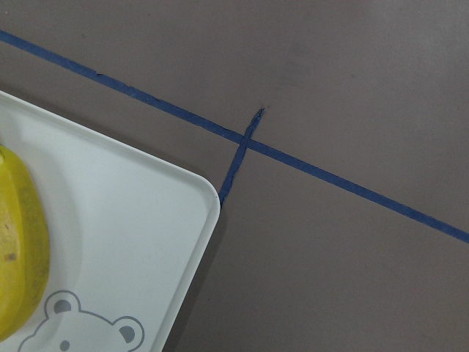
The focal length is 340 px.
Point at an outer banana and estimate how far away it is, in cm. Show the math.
Position in the image: (23, 229)
Edge pixels: (24, 165), (24, 323)
Apparent size = 323 - 165 = 158 px
True size ~ 14.8 cm
Distance from the camera = focal length * true size / apparent size = 340 * 14.8 / 158 = 31.8 cm
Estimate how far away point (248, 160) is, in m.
0.354
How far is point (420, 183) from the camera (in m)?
0.365
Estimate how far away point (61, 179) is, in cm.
34.2
